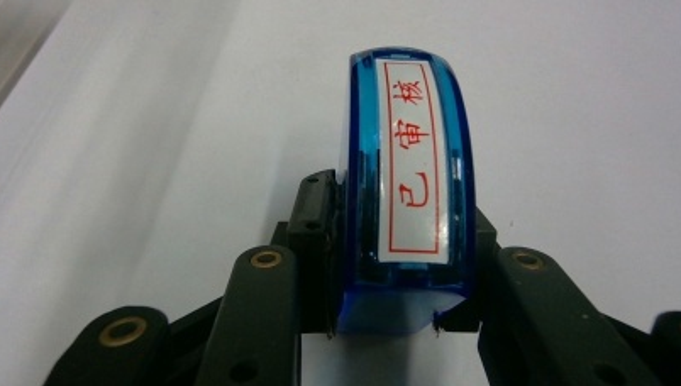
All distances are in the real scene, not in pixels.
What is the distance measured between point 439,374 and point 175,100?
121 mm

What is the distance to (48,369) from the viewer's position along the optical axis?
0.300ft

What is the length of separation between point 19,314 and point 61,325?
0.039 feet

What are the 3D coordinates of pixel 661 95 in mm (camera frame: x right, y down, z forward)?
(129, -39, 146)

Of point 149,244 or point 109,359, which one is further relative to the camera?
point 149,244

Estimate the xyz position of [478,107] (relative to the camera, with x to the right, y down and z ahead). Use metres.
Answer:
(0.052, -0.032, 0.137)

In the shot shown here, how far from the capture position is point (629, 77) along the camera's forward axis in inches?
5.89

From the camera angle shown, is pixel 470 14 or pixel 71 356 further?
pixel 470 14

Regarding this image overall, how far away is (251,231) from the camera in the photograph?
0.362 ft

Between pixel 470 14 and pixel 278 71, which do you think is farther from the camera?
pixel 470 14

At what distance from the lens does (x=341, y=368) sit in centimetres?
9.6

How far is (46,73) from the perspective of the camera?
0.130 m

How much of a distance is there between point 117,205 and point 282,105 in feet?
0.203

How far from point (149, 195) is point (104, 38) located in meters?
0.073

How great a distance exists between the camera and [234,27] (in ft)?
0.480

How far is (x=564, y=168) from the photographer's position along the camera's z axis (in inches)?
5.04

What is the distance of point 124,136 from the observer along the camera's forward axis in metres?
0.121
